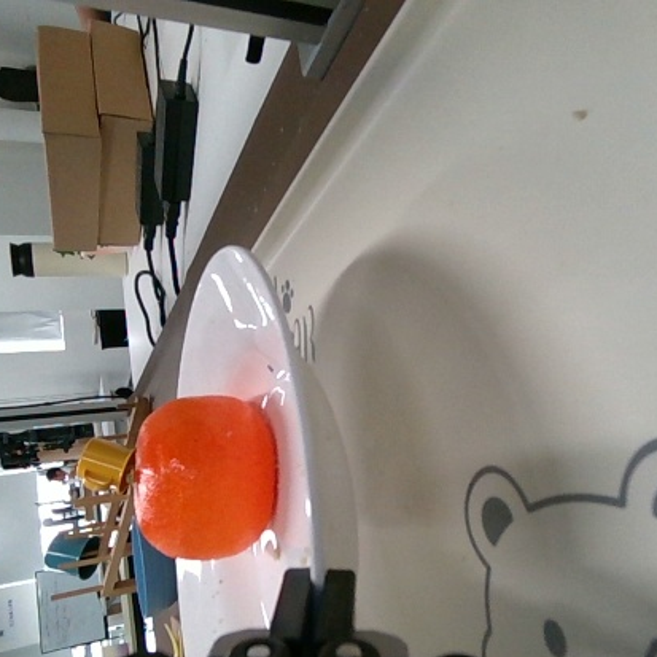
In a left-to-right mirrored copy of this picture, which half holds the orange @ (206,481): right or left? right
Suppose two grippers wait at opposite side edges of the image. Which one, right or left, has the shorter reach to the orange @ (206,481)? left
